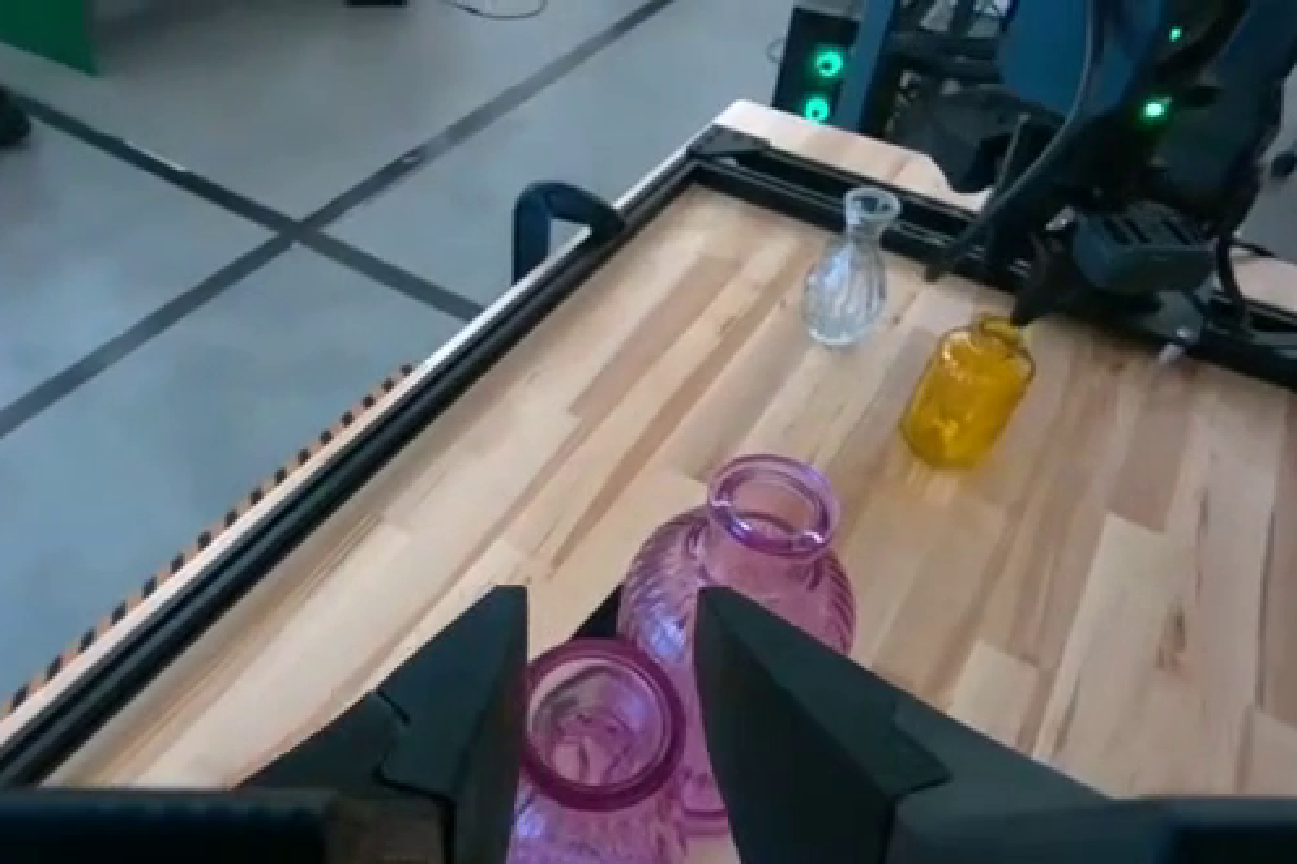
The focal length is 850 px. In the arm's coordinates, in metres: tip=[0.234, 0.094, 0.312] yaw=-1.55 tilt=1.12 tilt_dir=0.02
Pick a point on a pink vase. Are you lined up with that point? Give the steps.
Pink vase: at (588, 758)
Spot straight below the gripper: (597, 840)
Offset right in the image ≈ -0.002 m
Offset up in the image ≈ 0.016 m
Image right, in the arm's axes = (cos(yaw), sin(yaw)) = (cos(-1.55), sin(-1.55)) = (0.021, -1.000)
Image up, in the arm's axes = (-sin(yaw), cos(yaw)) = (1.000, 0.021)
Move = offset right * image right + offset up * image up = -0.002 * (0.021, -1.000) + 0.016 * (1.000, 0.021) = (0.016, 0.002) m
Target = tip + move = (0.234, 0.094) + (0.016, 0.002) = (0.250, 0.096) m
Length of the move = sqrt(0.016^2 + 0.002^2) = 0.016 m
Lined up (within 0.02 m)? 0.016 < 0.02, so yes
